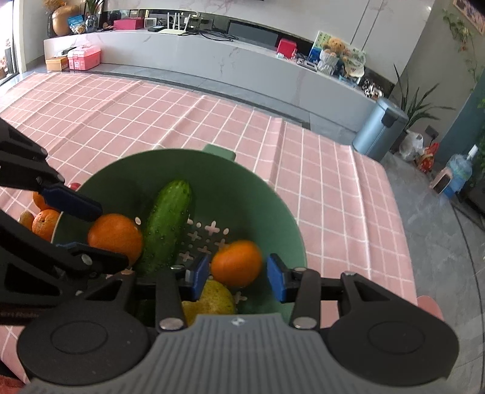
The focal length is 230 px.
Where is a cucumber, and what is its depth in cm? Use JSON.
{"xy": [167, 219], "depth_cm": 18.7}
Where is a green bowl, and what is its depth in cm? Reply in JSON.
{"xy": [233, 201], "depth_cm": 22.4}
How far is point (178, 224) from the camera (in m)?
0.191
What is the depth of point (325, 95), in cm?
137.0
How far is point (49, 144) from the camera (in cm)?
27.1
